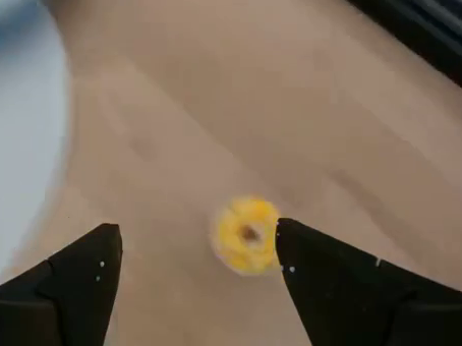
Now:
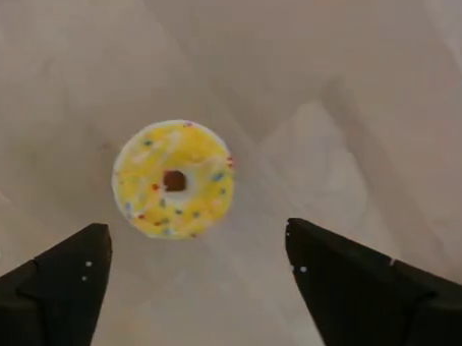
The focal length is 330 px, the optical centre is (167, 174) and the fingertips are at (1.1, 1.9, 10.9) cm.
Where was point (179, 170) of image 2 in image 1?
[251, 225]
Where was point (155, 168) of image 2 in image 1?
[235, 225]
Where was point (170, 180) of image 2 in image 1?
[246, 232]
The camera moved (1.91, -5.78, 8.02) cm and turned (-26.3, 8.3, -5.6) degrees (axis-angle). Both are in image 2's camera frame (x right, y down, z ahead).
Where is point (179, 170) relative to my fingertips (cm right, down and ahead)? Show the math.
Same point in image 1: (251, 225)
Lens distortion: small
Without the rotation = (251, 225) rotated by (26.3, -8.3, 5.6) degrees = (205, 76)
Shift in y = 76 - 170 = -94 px
Pixels from centre = 76 - 174 = -98 px
Depth = (focal length * move down - pixels from centre * move ahead) / shift = (330 * (-5.78) - (-98) * 8.02) / (-94) = (-1907.4 - (-785.96)) / (-94) = -1121.44 / (-94) = 11.9 cm
Right of the camera = (x - centre x) * depth / focal length = (179 - 167) * 11.9 / 330 = 0.4 cm
Down from the camera = (y - centre y) * depth / focal length = (170 - 174) * 11.9 / 330 = -0.1 cm
Offset = (right, down, depth) - fingertips = (0.4, -0.1, 11.9) - (1.1, 1.9, 10.9) = (-0.7, -2.0, 1.0) cm
Between the fingers? no
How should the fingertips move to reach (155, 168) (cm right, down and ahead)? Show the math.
Same point in image 1: (235, 225)
Lens distortion: small
Without the rotation = (235, 225) rotated by (26.3, -8.3, 5.6) degrees = (189, 75)
Shift in y = 75 - 168 = -93 px
Pixels from centre = 75 - 174 = -99 px
Depth = (focal length * move down - pixels from centre * move ahead) / shift = (330 * (-5.78) - (-99) * 8.02) / (-93) = (-1907.4 - (-793.98)) / (-93) = -1113.42 / (-93) = 12.0 cm
Right of the camera = (x - centre x) * depth / focal length = (155 - 167) * 12.0 / 330 = -0.4 cm
Down from the camera = (y - centre y) * depth / focal length = (168 - 174) * 12.0 / 330 = -0.2 cm
Offset = (right, down, depth) - fingertips = (-0.4, -0.2, 12.0) - (1.1, 1.9, 10.9) = (-1.5, -2.1, 1.1) cm
Between the fingers? no
